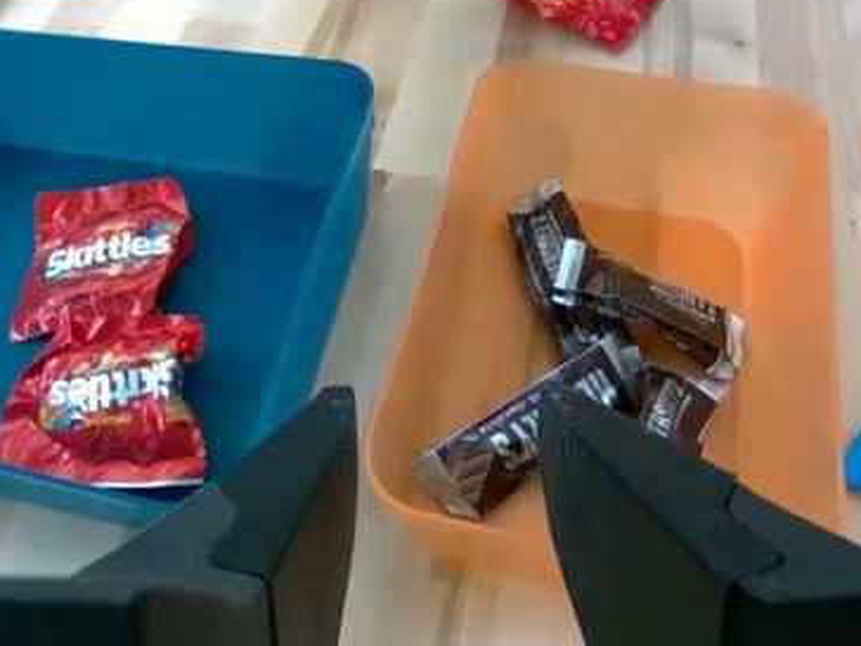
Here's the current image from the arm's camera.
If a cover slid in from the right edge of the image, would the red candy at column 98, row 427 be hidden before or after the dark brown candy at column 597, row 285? after
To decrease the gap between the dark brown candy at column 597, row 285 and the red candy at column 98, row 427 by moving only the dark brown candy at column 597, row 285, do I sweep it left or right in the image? left
